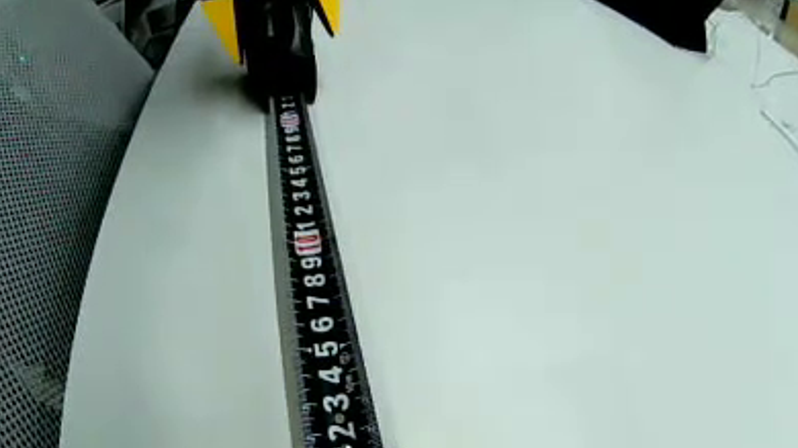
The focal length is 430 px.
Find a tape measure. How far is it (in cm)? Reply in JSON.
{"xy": [340, 428], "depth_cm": 12.8}
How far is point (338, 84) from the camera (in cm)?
28.5
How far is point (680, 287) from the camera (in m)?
0.161
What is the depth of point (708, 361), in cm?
13.5
